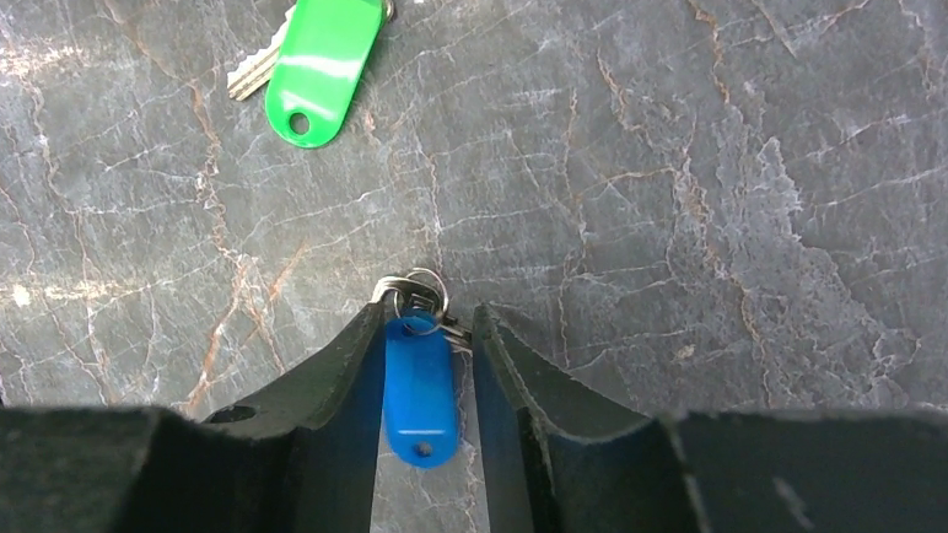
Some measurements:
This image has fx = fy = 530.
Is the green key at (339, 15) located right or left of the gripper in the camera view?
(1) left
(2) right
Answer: (1) left
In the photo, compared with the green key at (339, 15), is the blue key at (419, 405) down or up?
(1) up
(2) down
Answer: (2) down
